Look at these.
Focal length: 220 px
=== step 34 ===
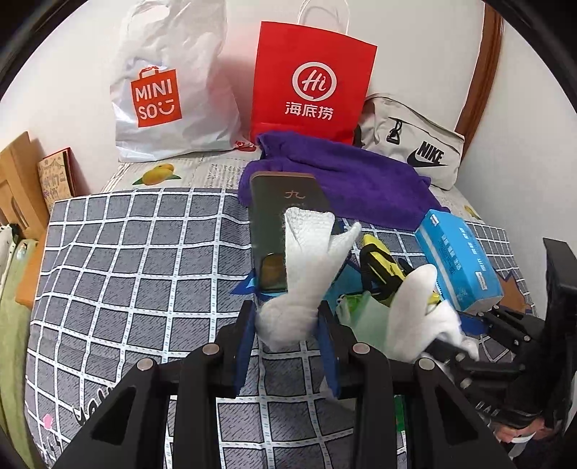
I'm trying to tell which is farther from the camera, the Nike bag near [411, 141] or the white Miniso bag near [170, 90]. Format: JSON {"value": "Nike bag"}
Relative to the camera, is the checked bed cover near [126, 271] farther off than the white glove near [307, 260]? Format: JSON {"value": true}
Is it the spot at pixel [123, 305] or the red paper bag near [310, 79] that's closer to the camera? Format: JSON {"value": "spot at pixel [123, 305]"}
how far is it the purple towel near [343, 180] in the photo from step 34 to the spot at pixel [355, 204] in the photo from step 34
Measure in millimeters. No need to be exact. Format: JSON {"value_mm": 100}
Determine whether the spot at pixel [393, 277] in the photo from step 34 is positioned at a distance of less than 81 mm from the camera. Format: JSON {"value": false}
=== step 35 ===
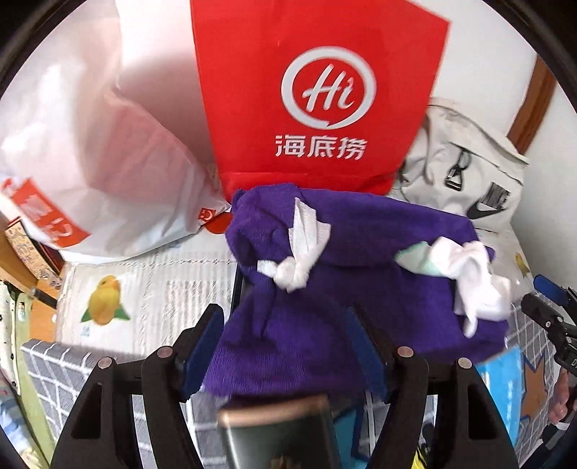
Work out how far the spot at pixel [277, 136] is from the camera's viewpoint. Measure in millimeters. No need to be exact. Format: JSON {"value_mm": 199}
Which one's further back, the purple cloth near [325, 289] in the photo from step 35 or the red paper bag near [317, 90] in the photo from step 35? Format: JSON {"value": "purple cloth"}
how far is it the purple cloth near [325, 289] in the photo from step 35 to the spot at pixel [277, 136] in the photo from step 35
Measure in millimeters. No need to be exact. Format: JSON {"value_mm": 161}
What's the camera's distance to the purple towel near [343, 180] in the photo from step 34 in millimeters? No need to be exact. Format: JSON {"value_mm": 366}
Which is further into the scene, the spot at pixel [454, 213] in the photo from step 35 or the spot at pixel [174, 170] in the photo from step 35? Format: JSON {"value": "spot at pixel [454, 213] in the photo from step 35"}
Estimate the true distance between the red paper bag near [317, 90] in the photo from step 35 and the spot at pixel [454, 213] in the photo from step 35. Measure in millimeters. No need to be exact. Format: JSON {"value_mm": 267}
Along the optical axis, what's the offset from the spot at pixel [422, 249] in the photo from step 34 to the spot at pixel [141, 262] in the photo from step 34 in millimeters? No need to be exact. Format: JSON {"value_mm": -86}
